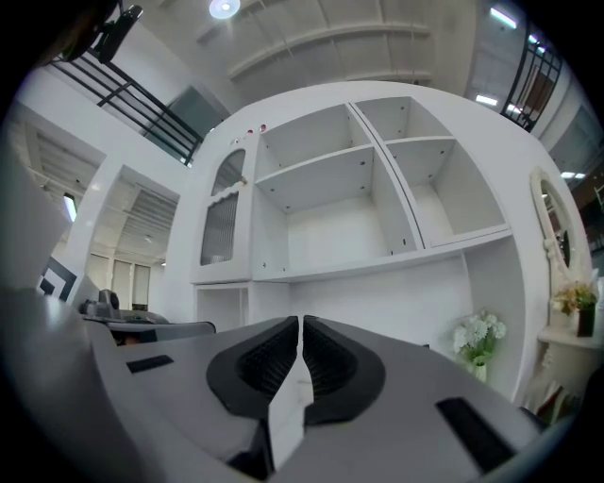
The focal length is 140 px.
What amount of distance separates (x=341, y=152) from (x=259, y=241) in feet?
1.164

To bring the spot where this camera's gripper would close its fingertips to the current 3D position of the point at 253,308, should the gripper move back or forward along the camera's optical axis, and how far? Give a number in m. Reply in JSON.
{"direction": "forward", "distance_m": 0.226}

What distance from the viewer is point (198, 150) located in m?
1.759

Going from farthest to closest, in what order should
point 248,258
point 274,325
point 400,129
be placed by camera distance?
point 400,129 > point 248,258 > point 274,325

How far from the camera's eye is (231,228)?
419 mm

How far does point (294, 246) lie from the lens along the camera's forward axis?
0.604 meters

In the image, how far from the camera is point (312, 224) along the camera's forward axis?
0.602 metres

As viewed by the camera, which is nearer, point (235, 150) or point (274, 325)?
point (274, 325)

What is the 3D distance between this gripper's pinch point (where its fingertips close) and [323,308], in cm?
44.4

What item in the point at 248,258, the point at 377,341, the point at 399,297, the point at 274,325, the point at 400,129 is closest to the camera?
the point at 377,341

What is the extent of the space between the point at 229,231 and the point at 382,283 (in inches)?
21.30

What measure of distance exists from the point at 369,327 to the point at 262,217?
20.75 inches

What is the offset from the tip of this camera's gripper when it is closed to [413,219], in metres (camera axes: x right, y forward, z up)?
(0.242, 0.147, 0.105)

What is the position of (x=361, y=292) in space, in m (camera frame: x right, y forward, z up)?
(0.212, 0.468, -0.174)

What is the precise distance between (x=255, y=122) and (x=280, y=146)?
3.619ft

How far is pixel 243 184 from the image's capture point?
1.477ft

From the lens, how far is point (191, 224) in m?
1.090

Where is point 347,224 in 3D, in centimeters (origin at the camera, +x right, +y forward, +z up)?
(18.1, 54.8, 7.5)

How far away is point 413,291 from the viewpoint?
403 mm

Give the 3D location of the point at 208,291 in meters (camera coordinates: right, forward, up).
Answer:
(-0.359, 0.473, -0.185)

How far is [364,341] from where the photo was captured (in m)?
0.063

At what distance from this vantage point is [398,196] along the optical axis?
0.281m

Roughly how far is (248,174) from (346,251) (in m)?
0.456

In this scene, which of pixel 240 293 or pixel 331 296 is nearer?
pixel 331 296

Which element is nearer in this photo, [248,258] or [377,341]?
[377,341]

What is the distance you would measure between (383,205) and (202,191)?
1.496m

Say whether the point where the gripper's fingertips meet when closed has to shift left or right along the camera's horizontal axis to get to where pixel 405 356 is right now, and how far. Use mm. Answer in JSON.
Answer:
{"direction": "right", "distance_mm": 53}
